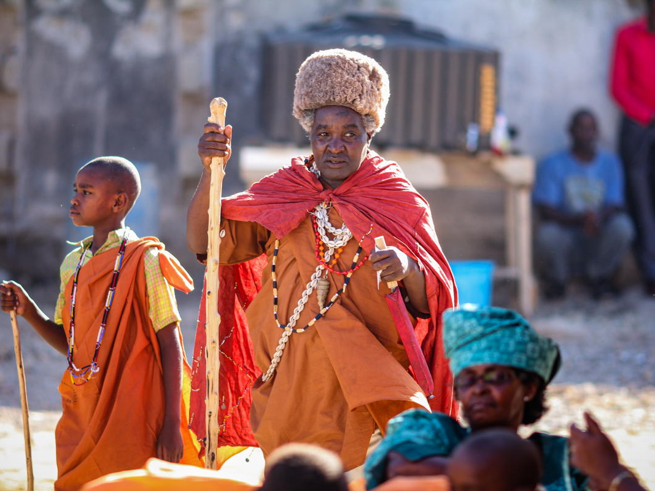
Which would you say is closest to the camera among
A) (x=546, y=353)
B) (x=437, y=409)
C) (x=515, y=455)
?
(x=515, y=455)

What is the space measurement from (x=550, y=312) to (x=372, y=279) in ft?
38.2

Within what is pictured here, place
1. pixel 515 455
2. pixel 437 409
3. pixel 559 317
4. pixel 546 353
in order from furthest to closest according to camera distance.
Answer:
pixel 559 317 > pixel 437 409 > pixel 546 353 > pixel 515 455

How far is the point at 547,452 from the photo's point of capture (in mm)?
4846

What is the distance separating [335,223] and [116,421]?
4.24ft

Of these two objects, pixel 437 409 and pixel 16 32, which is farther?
pixel 16 32

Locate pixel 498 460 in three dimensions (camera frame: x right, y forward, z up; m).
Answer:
(0.43, 4.03, -0.54)

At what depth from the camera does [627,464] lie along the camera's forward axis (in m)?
9.81

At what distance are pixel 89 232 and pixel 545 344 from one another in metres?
13.0

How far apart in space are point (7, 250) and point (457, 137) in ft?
17.9

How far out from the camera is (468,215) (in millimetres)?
20652

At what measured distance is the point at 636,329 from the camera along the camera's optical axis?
16790 millimetres

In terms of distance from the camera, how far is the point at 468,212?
20.6 metres

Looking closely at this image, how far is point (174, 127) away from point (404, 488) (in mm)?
15196

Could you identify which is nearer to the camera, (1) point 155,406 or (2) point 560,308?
(1) point 155,406

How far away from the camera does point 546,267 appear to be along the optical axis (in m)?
19.2

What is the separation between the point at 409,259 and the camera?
660cm

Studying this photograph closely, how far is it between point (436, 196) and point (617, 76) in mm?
2745

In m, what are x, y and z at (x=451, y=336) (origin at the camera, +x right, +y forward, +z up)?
(0.39, 5.05, -0.29)

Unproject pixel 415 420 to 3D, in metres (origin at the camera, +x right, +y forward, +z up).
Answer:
(0.27, 4.93, -0.54)

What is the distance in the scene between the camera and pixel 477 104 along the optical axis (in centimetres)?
1861

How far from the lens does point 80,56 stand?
61.2ft

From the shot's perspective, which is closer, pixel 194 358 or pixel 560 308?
pixel 194 358
